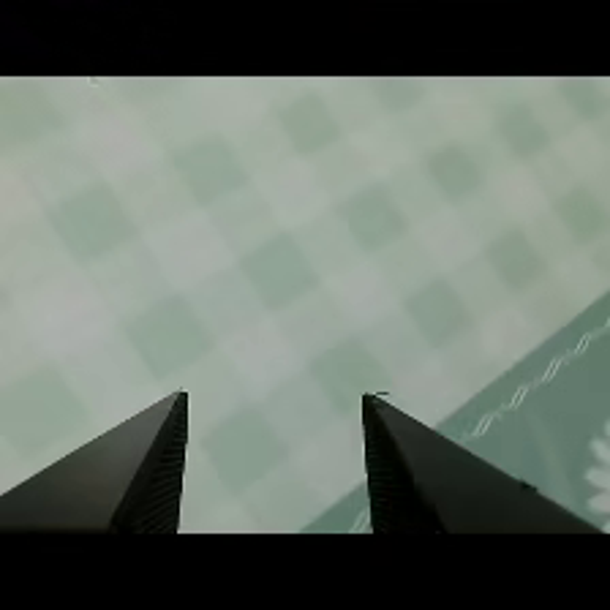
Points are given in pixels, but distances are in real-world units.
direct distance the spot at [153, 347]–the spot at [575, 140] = 0.370 m
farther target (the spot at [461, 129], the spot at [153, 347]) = the spot at [461, 129]
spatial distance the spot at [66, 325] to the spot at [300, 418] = 0.140 m
